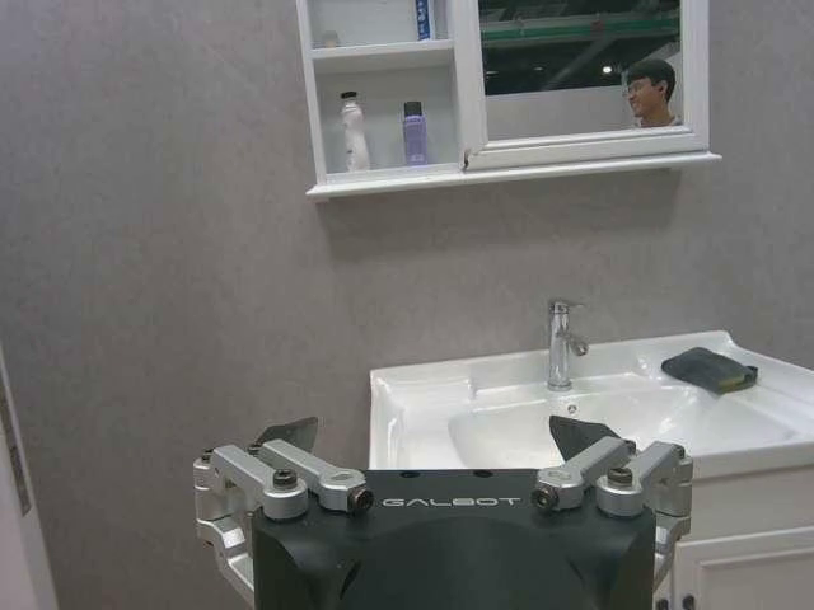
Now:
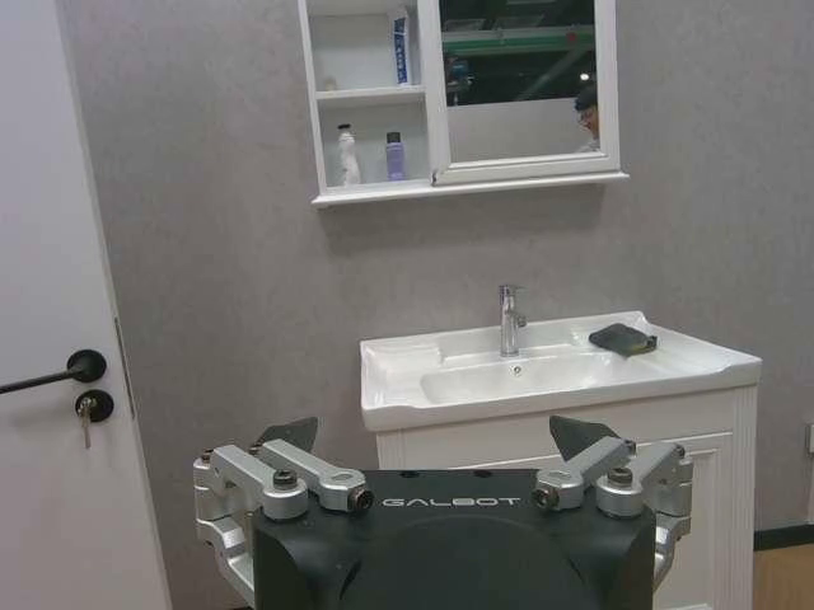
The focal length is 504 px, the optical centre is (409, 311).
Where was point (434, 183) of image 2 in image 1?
[465, 168]
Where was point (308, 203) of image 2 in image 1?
[303, 195]
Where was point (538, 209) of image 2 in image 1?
[596, 201]
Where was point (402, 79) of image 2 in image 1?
[423, 34]
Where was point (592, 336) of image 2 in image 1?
[665, 364]
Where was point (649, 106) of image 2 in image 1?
[740, 68]
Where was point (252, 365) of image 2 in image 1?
[235, 398]
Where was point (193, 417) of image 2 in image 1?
[164, 462]
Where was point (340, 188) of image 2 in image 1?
[343, 175]
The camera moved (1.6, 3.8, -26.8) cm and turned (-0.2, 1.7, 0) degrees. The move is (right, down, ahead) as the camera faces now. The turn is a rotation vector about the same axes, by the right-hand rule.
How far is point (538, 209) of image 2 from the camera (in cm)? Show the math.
In image 1: (596, 201)
Lens distortion: small
With the camera's turn undone = (596, 201) rotated by (0.2, -1.7, 0) degrees = (579, 200)
Parallax in x = 579 - 538 = 41 px
Pixels from centre = 579 - 409 = 170 px
Depth = (focal length * move right - pixels from centre * move ahead) / parallax = (504 * 1.6 - 170 * (-26.8)) / 41 = (806.4 - (-4556)) / 41 = 5362.4 / 41 = 130.8 cm
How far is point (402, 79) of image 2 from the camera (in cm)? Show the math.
In image 1: (423, 34)
Lens distortion: small
With the camera's turn undone = (423, 34) rotated by (0.2, -1.7, 0) degrees = (408, 32)
Parallax in y = 32 - 79 = -47 px
Pixels from centre = 32 - 311 = -279 px
Depth = (focal length * move down - pixels from centre * move ahead) / parallax = (504 * 3.8 - (-279) * (-26.8)) / (-47) = (1915.2 - 7477.2) / (-47) = -5562 / (-47) = 118.3 cm
